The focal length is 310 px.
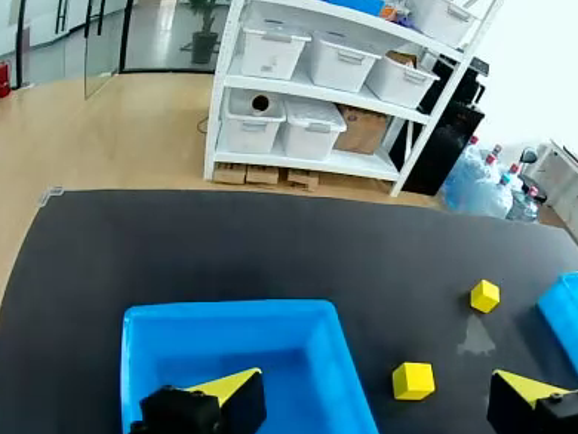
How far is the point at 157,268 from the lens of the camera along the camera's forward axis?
32.2 cm

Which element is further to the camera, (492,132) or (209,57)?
(209,57)

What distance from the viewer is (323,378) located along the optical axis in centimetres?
24.3

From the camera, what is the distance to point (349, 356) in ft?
0.717

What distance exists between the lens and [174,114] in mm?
2110

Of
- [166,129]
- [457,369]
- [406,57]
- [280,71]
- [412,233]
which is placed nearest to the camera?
[457,369]

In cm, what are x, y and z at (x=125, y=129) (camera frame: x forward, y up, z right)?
(189.1, 61.8, -116.1)

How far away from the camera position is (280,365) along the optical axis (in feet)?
0.869

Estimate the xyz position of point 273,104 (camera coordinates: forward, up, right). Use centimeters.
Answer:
(140.7, 52.5, -9.5)

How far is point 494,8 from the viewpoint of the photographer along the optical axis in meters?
1.038

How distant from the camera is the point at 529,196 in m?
1.541

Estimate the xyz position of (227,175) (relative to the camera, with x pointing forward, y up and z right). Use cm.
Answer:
(163.1, 22.1, -33.1)

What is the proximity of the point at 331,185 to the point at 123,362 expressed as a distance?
166.0 cm

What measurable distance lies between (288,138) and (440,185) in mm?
1063

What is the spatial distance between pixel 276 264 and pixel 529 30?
273.3cm

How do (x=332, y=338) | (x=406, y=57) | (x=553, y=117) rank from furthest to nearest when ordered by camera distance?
1. (x=553, y=117)
2. (x=406, y=57)
3. (x=332, y=338)

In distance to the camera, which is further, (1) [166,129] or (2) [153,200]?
(1) [166,129]

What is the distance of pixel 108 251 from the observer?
0.323m

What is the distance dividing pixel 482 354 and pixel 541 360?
12.5 cm

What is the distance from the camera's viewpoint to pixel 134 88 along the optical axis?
2.404 metres

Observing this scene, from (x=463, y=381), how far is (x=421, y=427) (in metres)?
0.083

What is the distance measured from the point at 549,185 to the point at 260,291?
3625 mm

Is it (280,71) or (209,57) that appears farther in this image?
(209,57)
